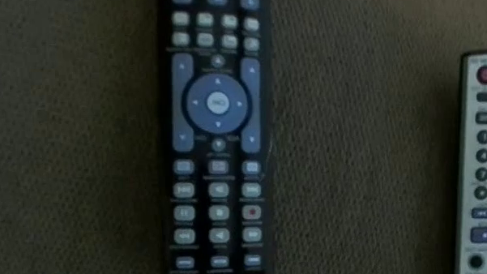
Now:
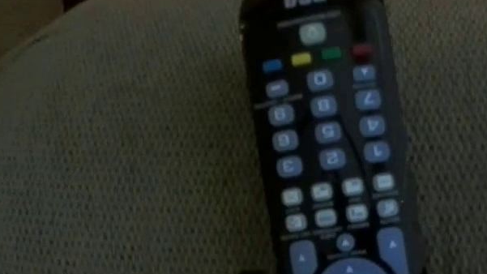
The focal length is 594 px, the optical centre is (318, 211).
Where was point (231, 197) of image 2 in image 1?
[125, 6]
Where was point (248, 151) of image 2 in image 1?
out of view
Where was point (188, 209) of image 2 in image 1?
[84, 3]
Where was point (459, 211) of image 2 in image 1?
[297, 73]
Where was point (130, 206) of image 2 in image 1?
out of view
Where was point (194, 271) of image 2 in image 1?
[78, 54]
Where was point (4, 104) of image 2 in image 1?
out of view
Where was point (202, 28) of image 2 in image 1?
out of view
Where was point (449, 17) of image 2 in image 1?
out of view
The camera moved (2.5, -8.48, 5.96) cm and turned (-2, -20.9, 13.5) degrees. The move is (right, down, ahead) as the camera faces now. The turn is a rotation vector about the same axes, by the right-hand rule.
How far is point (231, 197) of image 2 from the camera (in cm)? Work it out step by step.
Match in image 1: (125, 6)
Lens distortion: small
With the camera's turn undone = (125, 6) rotated by (2, 20.9, -13.5) degrees = (303, 19)
Shift in y = 19 − 197 = -178 px
Pixels from centre = 19 − 211 = -192 px
Depth = (focal length × move down − pixels from centre × move ahead) / shift = (594 × (-8.48) − (-192) × 5.96) / (-178) = (-5037.12 − (-1144.32)) / (-178) = -3892.8 / (-178) = 21.9 cm
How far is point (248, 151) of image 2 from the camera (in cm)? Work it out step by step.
Match in image 1: out of view, so can't triangulate
Depth ≈ 22.1 cm
